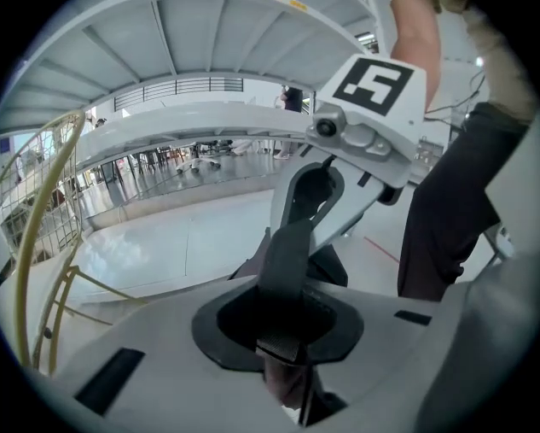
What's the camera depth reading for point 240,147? 2.839 m.
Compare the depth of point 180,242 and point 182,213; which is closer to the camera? I'd say point 180,242.
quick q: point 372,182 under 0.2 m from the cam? yes
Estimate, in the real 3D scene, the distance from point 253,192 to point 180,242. Straight line: 0.650 m.
